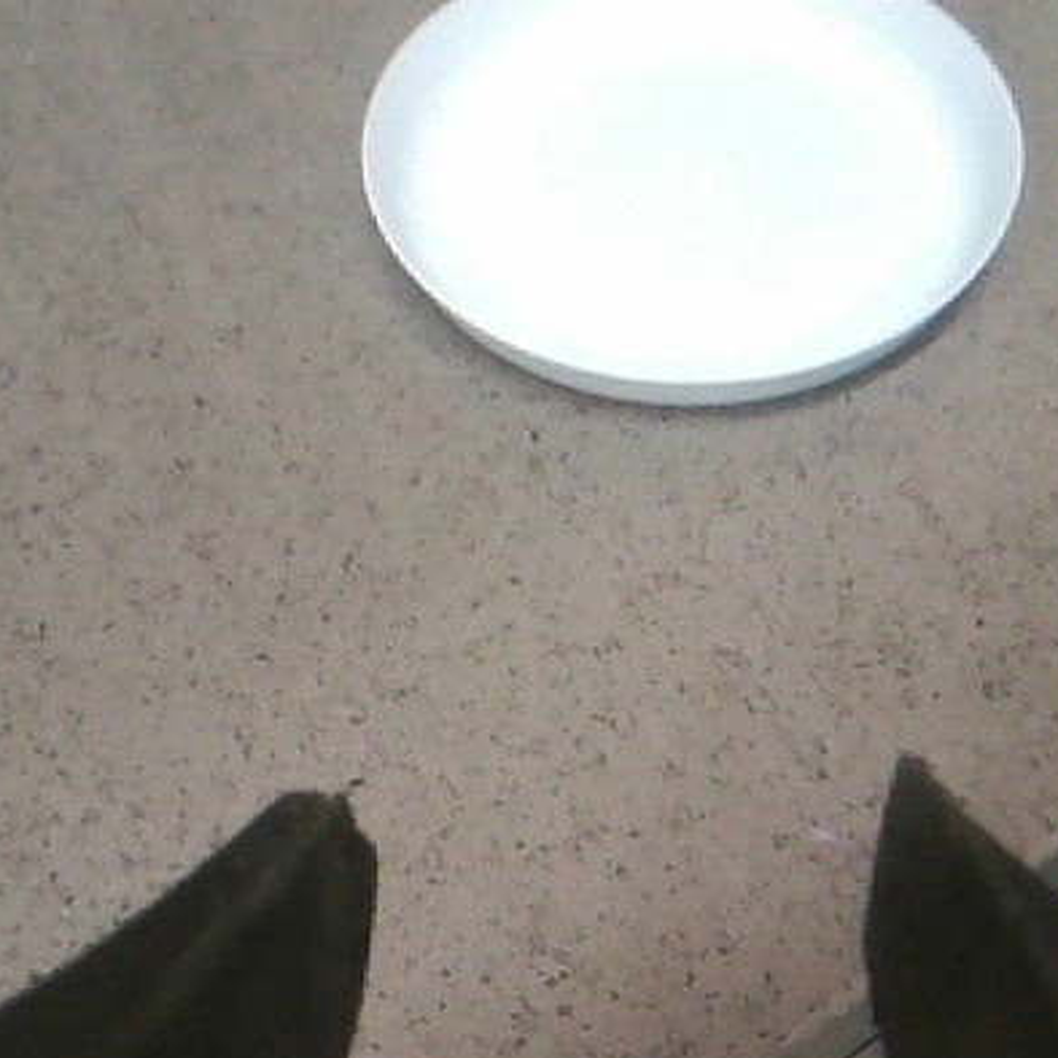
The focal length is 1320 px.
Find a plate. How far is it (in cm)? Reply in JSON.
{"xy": [663, 200], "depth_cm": 38.0}
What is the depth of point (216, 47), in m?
0.429
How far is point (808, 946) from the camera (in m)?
0.269
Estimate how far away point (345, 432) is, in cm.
34.3
